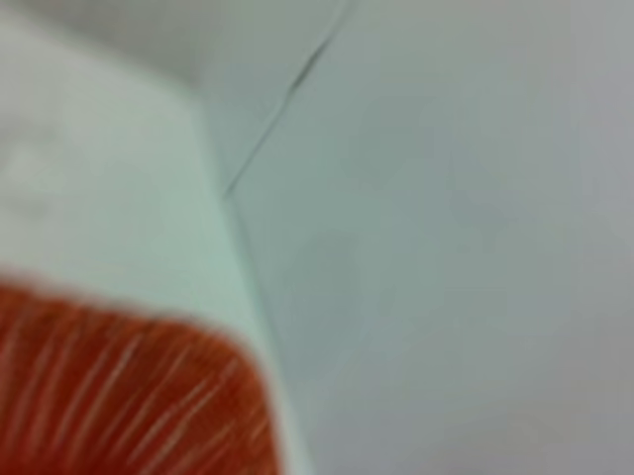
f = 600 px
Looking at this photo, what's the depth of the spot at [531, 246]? 34.6 centimeters
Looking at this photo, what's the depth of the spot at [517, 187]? 36.5 centimeters
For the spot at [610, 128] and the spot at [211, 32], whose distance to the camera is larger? the spot at [211, 32]
